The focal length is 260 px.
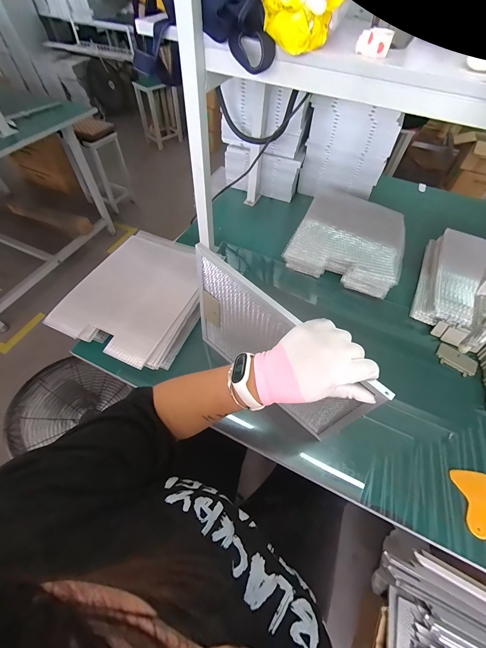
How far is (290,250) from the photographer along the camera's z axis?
70.8cm

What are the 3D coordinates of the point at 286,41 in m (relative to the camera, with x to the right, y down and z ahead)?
(0.061, -0.399, 0.371)

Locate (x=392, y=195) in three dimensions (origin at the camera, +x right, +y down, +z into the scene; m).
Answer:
(0.617, -0.531, 1.084)

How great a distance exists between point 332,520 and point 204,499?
0.45 m

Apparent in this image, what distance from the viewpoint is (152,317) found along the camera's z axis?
78.3 centimetres

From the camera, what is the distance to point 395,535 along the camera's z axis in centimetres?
95.1

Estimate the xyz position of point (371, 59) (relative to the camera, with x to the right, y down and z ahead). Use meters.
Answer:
(0.186, -0.382, 0.380)

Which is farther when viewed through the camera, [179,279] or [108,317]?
[179,279]

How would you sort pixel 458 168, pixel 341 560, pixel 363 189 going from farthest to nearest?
pixel 458 168
pixel 341 560
pixel 363 189

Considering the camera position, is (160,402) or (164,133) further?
(164,133)

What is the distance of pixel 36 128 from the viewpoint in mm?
1252

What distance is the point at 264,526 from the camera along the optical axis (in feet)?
2.01

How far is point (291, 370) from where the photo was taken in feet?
0.97

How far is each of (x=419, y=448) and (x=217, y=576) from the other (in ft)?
3.01

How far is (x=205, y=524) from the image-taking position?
10.81 inches

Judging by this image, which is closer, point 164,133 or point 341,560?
point 341,560

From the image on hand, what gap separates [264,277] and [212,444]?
0.76 meters

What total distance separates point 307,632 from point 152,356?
1.492ft

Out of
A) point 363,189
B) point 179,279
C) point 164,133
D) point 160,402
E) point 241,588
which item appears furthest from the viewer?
point 164,133

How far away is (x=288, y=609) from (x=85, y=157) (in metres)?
1.97

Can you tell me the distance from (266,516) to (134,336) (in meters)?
0.58

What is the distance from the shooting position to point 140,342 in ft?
2.55

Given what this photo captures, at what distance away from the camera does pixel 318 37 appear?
1.217ft
